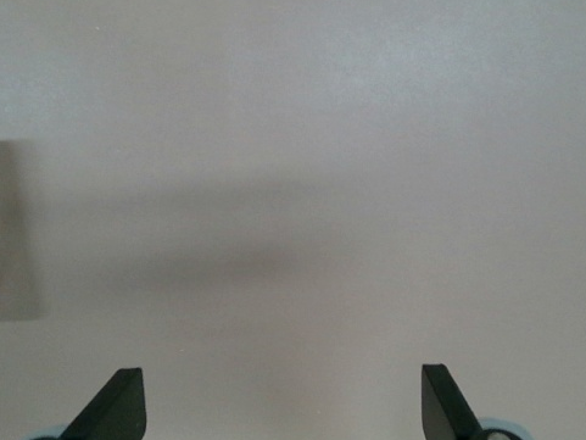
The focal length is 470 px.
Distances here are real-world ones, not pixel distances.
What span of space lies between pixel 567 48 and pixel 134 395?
2.026 feet

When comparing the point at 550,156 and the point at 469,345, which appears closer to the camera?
the point at 550,156

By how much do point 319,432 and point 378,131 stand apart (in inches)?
17.52

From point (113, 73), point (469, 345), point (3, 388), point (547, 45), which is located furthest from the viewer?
point (3, 388)

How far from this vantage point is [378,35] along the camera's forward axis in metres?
0.568

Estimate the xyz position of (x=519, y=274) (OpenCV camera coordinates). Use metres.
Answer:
(0.305, 0.074, 0.622)

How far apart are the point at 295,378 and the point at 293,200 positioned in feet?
0.855

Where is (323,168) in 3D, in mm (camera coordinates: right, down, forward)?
(40, -67, 613)

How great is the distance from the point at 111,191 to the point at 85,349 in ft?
0.789

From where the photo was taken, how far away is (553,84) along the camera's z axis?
56.3 centimetres

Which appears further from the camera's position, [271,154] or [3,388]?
[3,388]

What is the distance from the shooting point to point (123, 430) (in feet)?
0.453

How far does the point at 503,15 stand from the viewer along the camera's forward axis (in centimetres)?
55.0

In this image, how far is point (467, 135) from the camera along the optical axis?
58.7cm

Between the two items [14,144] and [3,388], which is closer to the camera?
[14,144]

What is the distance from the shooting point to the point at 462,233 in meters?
0.616

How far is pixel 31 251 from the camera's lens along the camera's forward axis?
67.5cm

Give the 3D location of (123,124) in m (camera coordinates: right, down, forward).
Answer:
(-0.221, -0.125, 0.622)

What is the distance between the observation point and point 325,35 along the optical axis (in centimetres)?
57.4

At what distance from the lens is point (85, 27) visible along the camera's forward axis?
0.597m

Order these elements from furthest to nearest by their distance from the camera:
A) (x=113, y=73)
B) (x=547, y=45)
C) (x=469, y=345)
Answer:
(x=469, y=345) > (x=113, y=73) > (x=547, y=45)

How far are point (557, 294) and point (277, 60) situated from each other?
1.591 ft

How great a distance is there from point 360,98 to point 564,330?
0.425 meters
